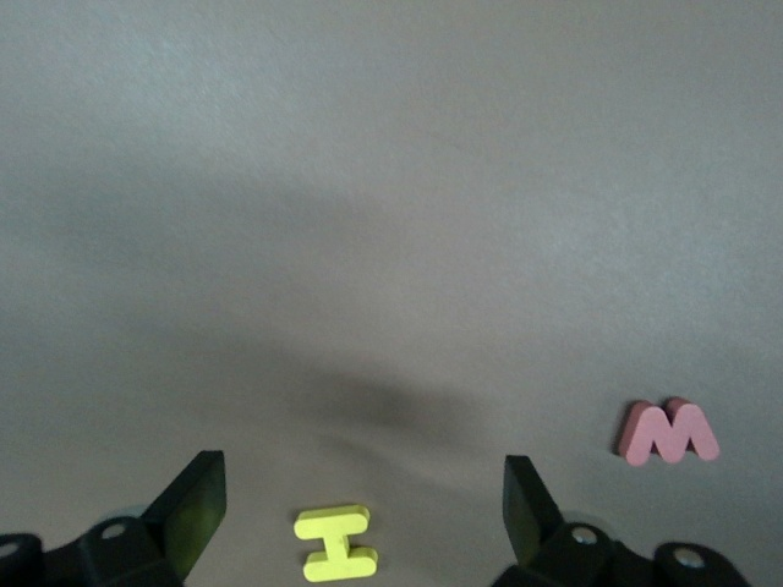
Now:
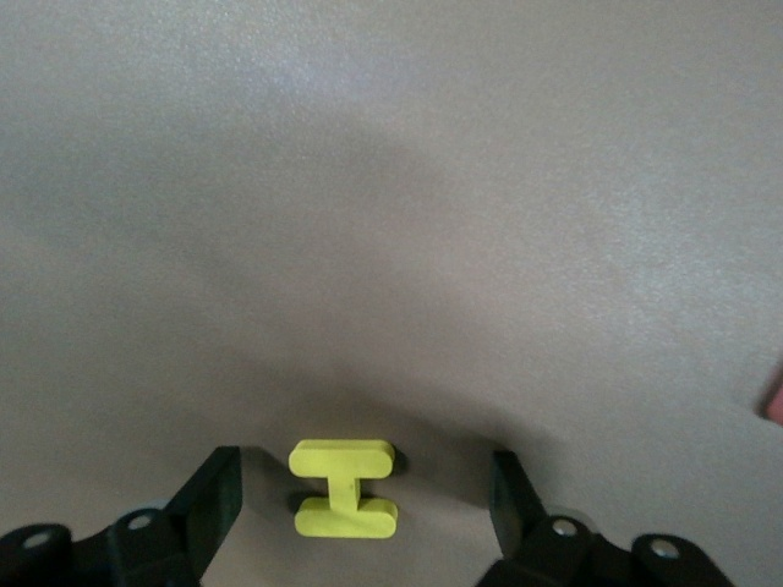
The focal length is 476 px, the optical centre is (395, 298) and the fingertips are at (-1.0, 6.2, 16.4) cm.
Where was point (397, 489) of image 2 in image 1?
[374, 538]
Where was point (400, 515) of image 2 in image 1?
[379, 557]
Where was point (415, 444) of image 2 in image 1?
[384, 507]
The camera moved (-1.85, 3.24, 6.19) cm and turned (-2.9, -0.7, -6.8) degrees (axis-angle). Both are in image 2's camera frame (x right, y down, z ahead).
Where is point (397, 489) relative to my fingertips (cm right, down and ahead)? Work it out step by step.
Same point in image 1: (374, 538)
Lens distortion: small
With the camera's turn undone = (374, 538) rotated by (2.9, 0.7, 6.8) degrees = (354, 505)
Disparity in x = 354 − 397 = -43 px
Pixels from centre = 354 − 395 = -41 px
Depth = (focal length × move right − pixels from centre × move ahead) / disparity = (476 × (-1.85) − (-41) × 6.19) / (-43) = (-880.6 − (-253.79)) / (-43) = -626.81 / (-43) = 14.6 cm
Right of the camera = (x − centre x) × depth / focal length = (397 − 395) × 14.6 / 476 = 0.1 cm
Down from the camera = (y − centre y) × depth / focal length = (489 − 298) × 14.6 / 476 = 5.9 cm
Offset = (right, down, depth) − fingertips = (0.1, 5.9, 14.6) − (-1.0, 6.2, 16.4) = (1.1, -0.3, -1.8) cm
Is that point where the fingertips would close? yes
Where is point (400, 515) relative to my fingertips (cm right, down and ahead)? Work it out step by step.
Same point in image 1: (379, 557)
Lens distortion: small
With the camera's turn undone = (379, 557) rotated by (2.9, 0.7, 6.8) degrees = (357, 523)
Disparity in x = 357 − 400 = -43 px
Pixels from centre = 357 − 395 = -38 px
Depth = (focal length × move right − pixels from centre × move ahead) / disparity = (476 × (-1.85) − (-38) × 6.19) / (-43) = (-880.6 − (-235.22)) / (-43) = -645.38 / (-43) = 15.0 cm
Right of the camera = (x − centre x) × depth / focal length = (400 − 395) × 15.0 / 476 = 0.2 cm
Down from the camera = (y − centre y) × depth / focal length = (515 − 298) × 15.0 / 476 = 6.8 cm
Offset = (right, down, depth) − fingertips = (0.2, 6.8, 15.0) − (-1.0, 6.2, 16.4) = (1.2, 0.6, -1.4) cm
Is that point where the fingertips would close? yes
